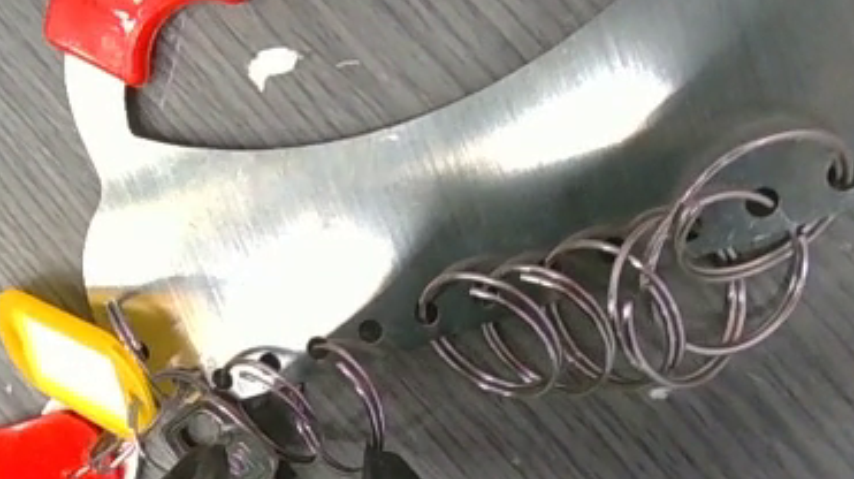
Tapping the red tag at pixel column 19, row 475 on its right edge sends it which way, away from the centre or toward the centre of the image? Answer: away from the centre
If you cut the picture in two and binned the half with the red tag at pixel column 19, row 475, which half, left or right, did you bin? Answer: left
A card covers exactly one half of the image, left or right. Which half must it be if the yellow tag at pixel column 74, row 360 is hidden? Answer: left
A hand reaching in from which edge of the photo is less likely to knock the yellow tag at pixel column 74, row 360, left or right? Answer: right
